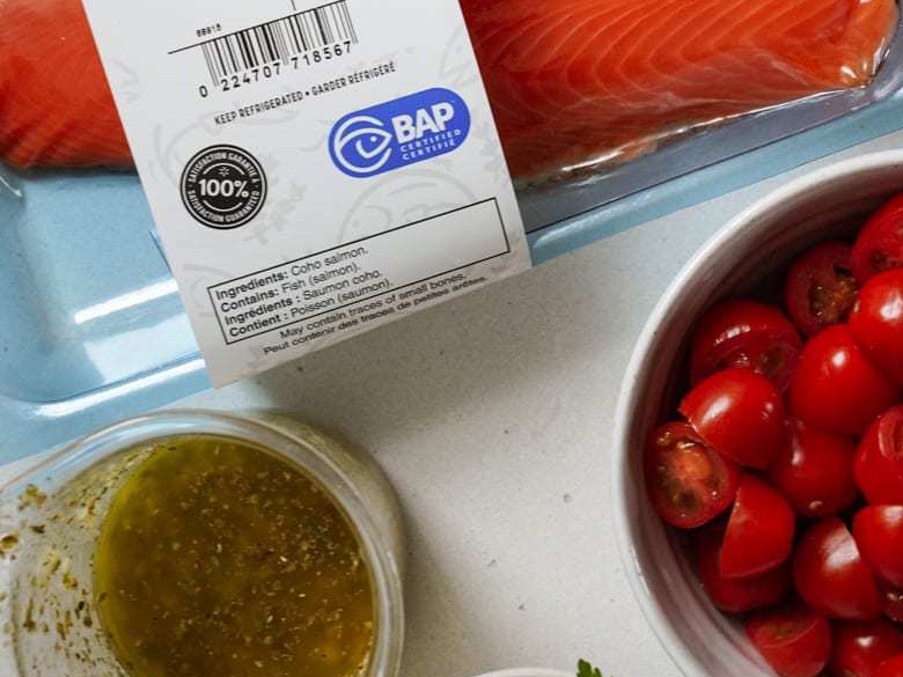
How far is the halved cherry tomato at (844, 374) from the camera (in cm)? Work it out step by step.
Edges: (804, 346), (870, 425)
Actual span: about 1.9 cm
Span in the image = sqrt((870 - 804)^2 + (425 - 346)^2) = 103 px
Focal length: about 1540 px
Distance = focal length * actual span / span in the image = 1540 * 1.9 / 103 = 28.4 cm
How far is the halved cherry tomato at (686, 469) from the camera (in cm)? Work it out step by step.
Edges: (647, 443), (725, 513)
Actual span: about 2.0 cm
Span in the image = sqrt((725 - 647)^2 + (513 - 443)^2) = 105 px
Distance = focal length * actual span / span in the image = 1540 * 2.0 / 105 = 29.3 cm
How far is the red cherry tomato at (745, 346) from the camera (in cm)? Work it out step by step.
Edges: (690, 346), (803, 346)
Actual span: about 2.2 cm
Span in the image = 803 - 690 = 113 px
Distance = focal length * actual span / span in the image = 1540 * 2.2 / 113 = 30.0 cm
